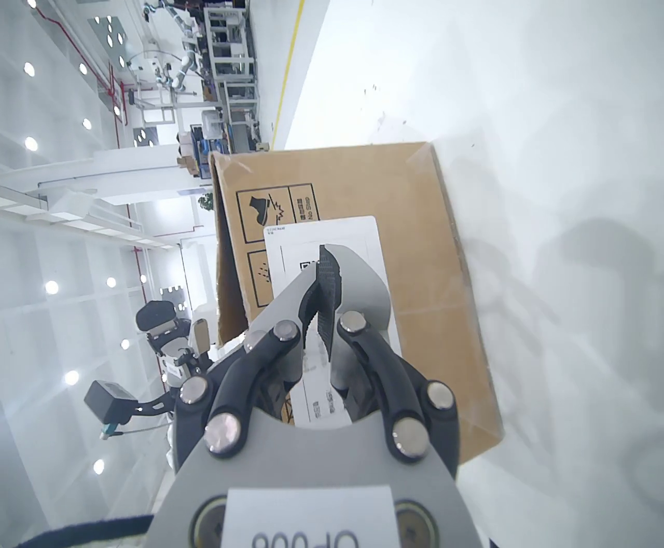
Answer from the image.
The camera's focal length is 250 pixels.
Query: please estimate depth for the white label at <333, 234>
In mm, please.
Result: 150 mm
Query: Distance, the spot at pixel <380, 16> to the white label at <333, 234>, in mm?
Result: 205 mm
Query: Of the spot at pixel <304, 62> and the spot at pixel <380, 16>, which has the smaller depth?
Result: the spot at pixel <380, 16>
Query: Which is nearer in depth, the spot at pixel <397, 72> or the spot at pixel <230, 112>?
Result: the spot at pixel <397, 72>
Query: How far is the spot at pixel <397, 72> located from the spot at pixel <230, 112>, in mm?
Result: 5629 mm
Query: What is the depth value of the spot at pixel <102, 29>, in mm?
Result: 4339 mm
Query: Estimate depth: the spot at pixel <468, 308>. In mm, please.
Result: 169 mm
